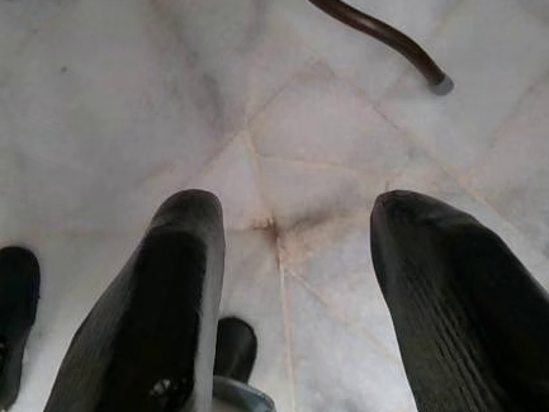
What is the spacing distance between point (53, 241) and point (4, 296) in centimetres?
8.8

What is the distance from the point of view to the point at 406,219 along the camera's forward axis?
88mm

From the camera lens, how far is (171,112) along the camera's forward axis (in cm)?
67.1

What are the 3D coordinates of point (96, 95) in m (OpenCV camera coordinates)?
(-0.242, -0.150, 0.666)

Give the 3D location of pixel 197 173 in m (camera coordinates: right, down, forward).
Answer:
(-0.103, -0.044, 0.664)

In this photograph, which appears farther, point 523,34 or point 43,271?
point 523,34

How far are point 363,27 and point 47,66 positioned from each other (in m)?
0.423

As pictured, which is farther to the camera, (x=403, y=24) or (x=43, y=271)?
(x=403, y=24)

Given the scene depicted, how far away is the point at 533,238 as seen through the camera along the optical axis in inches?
27.26

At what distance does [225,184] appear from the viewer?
665mm

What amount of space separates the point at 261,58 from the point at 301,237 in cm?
24.9

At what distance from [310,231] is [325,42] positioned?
0.262 metres

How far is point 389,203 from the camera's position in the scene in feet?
0.323

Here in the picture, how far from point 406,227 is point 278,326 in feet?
1.899

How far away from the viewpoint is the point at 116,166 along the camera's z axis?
25.82 inches

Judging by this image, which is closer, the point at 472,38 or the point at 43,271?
the point at 43,271

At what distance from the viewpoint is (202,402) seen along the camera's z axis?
0.065m

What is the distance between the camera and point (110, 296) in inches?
2.65

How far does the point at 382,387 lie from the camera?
2.127 feet

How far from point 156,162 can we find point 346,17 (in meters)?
0.299

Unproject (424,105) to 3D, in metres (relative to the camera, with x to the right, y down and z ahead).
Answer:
(0.200, -0.137, 0.702)
